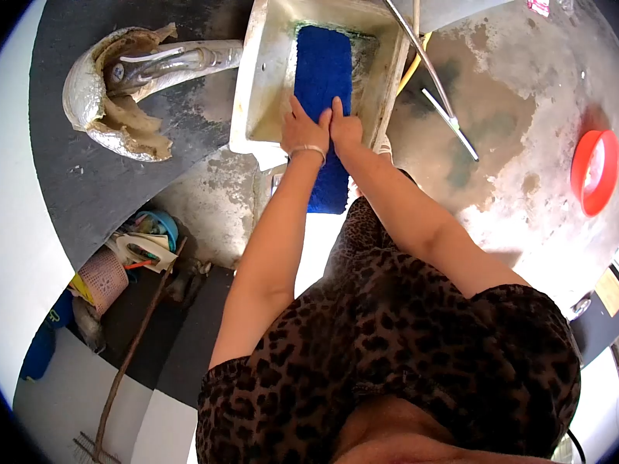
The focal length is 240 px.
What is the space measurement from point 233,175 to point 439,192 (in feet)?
3.529

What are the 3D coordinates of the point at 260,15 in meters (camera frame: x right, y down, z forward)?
(-0.128, -0.511, 0.379)

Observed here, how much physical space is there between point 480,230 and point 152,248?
79.78 inches

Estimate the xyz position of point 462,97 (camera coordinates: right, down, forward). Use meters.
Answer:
(0.703, -0.619, 0.802)

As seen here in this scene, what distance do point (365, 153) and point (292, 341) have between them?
30.0 centimetres

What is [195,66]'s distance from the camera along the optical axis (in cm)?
14.2

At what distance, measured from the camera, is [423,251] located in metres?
0.303

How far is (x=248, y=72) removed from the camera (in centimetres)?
46.8

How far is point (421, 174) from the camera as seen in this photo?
1046 mm

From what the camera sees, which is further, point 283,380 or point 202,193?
point 202,193

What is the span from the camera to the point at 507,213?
110.9 cm

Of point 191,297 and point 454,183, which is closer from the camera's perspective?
point 454,183

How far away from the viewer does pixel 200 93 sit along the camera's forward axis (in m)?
0.442

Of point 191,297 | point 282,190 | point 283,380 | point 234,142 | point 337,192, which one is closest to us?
point 283,380

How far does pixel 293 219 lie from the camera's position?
0.346 metres

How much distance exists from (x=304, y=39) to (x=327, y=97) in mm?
170

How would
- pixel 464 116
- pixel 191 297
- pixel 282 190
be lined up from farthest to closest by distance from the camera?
pixel 191 297 > pixel 464 116 > pixel 282 190

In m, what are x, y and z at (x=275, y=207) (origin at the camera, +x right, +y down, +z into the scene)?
(-0.049, -0.035, 0.344)

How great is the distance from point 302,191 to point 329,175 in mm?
112

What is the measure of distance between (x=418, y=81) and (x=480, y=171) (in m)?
0.588

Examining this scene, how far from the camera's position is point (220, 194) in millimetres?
1235

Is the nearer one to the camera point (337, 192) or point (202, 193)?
point (337, 192)

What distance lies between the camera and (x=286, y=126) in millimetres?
413
